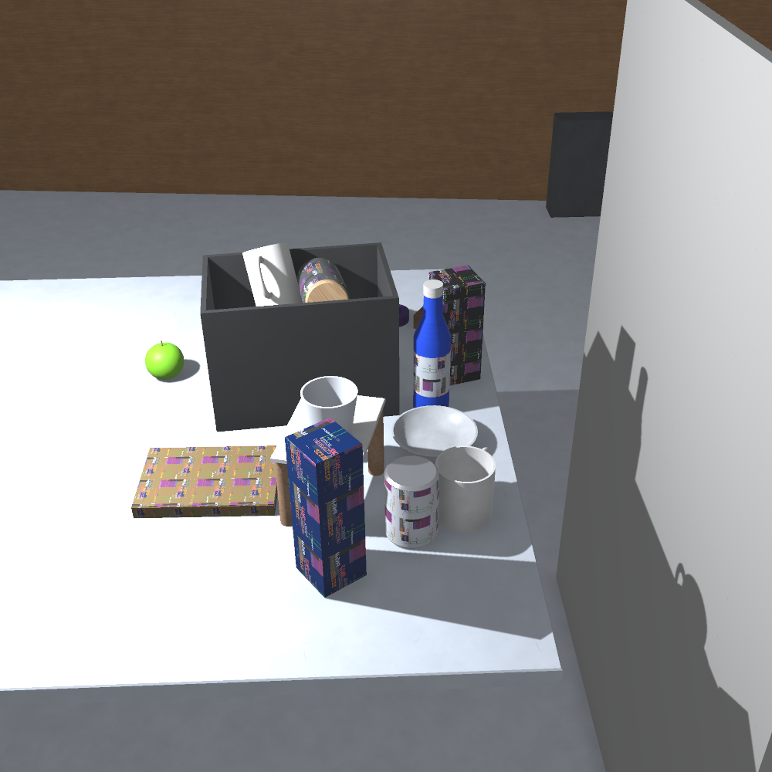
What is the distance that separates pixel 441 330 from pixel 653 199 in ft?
1.489

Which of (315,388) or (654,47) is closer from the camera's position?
(315,388)

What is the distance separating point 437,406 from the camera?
1534mm

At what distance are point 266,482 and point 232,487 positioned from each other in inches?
1.96

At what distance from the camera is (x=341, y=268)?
5.284 ft

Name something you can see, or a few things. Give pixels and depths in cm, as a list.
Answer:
- book [207, 482]: 138.8 cm
- mug [272, 275]: 152.2 cm

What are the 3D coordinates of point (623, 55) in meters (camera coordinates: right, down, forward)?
(0.443, -0.616, 1.760)

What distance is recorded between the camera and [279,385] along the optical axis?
1496mm

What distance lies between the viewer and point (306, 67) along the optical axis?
173.57 inches

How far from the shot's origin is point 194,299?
1904mm

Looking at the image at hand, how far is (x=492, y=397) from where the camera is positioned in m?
1.602

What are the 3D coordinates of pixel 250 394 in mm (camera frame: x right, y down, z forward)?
(-215, 13, 1497)

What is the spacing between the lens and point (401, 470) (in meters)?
1.266

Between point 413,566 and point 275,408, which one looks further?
point 275,408

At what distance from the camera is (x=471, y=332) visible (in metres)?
1.586

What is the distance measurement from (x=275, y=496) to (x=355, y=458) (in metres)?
0.292

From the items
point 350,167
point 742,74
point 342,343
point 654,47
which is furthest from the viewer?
point 350,167

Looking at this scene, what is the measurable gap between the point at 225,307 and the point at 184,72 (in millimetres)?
3220
